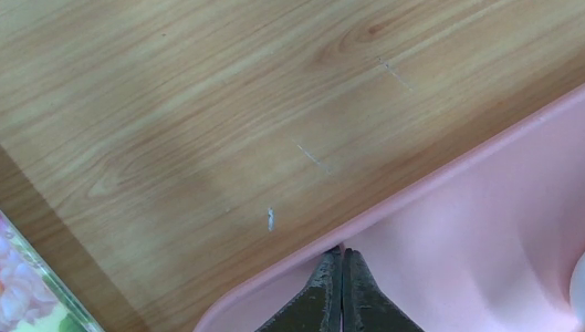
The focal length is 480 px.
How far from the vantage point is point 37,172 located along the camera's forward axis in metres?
0.138

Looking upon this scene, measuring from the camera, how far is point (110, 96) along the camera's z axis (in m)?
0.137

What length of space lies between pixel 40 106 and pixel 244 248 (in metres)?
0.067

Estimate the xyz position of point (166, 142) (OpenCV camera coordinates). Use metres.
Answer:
(-0.035, -0.006, 0.141)

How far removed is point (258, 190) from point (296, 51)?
0.138 feet

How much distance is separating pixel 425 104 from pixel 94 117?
0.313 feet

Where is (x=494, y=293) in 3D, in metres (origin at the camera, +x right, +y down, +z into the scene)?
(0.072, 0.045, 0.161)

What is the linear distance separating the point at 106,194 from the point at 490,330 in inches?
5.36

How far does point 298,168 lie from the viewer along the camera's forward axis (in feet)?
0.480

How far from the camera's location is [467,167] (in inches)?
5.94

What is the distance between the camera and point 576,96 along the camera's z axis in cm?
15.1

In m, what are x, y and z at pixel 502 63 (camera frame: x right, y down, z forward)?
(0.067, -0.033, 0.148)

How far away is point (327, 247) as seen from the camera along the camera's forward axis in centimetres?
14.9

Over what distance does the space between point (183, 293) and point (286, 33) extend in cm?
8.4

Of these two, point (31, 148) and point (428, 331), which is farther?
point (428, 331)

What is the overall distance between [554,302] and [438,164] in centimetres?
7.3

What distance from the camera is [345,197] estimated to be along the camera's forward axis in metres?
0.150

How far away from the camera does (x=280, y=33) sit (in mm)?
139

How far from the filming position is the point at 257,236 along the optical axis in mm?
148
